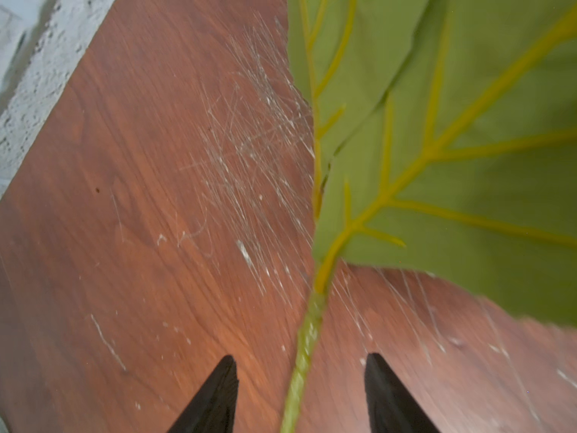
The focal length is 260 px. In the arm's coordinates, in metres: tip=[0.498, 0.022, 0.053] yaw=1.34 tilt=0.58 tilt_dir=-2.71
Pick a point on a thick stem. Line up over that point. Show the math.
Thick stem: pixel (309, 329)
Spot straight below the gripper: (335, 328)
Offset right in the picture: about -0.014 m
Offset up in the picture: about -0.002 m
Picture right, in the arm's axes = (cos(yaw), sin(yaw)) = (cos(1.34), sin(1.34)) = (0.229, 0.973)
Picture up, in the arm's axes = (-sin(yaw), cos(yaw)) = (-0.973, 0.229)
Move = offset right * picture right + offset up * picture up = -0.014 * (0.229, 0.973) + (-0.002) * (-0.973, 0.229) = (-0.001, -0.014) m
Target = tip + move = (0.498, 0.022) + (-0.001, -0.014) = (0.497, 0.008) m
Length of the move = sqrt((-0.001)^2 + (-0.014)^2) = 0.014 m
Lined up before moving (within 0.02 m)? 0.014 < 0.02, so yes
